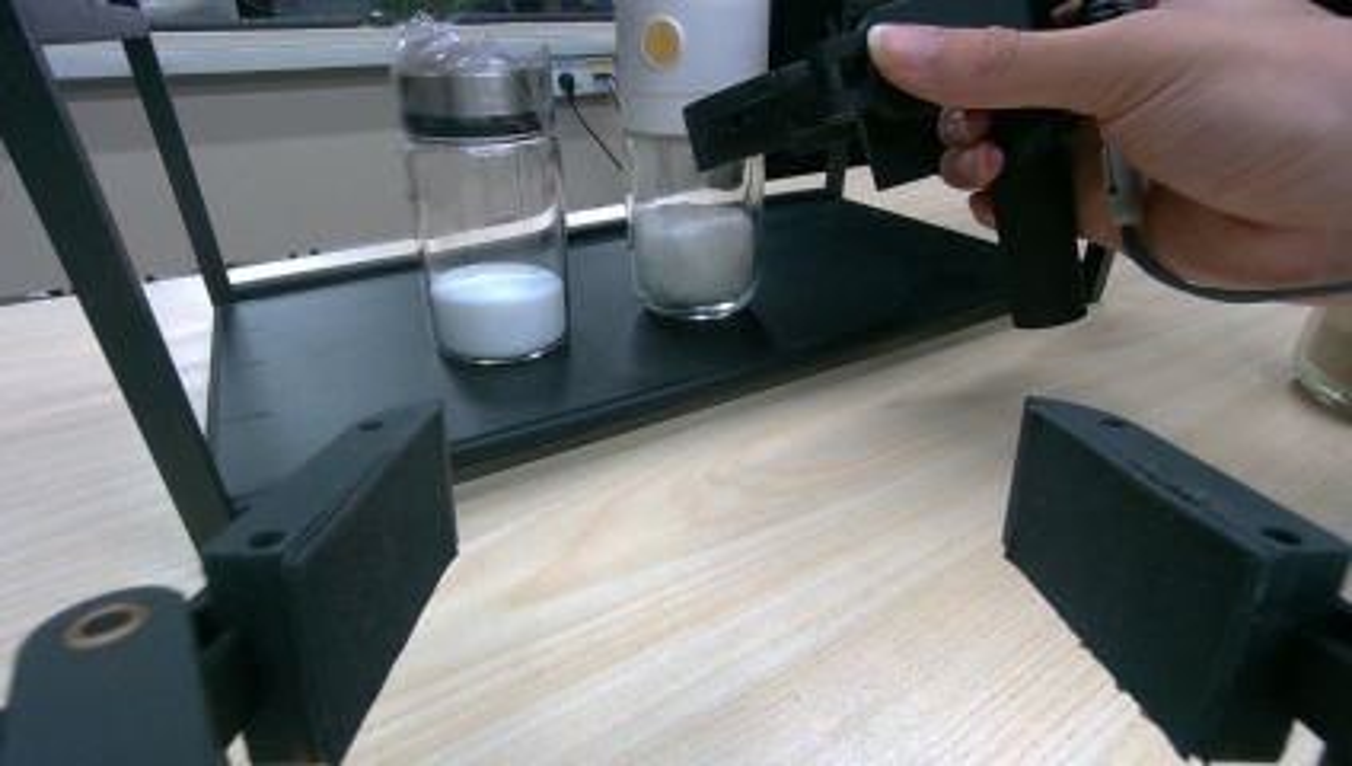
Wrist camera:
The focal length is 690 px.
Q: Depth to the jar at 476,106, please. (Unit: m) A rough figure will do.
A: 0.23 m.
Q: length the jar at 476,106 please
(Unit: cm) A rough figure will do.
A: 11 cm.
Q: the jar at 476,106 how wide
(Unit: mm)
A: 54 mm.
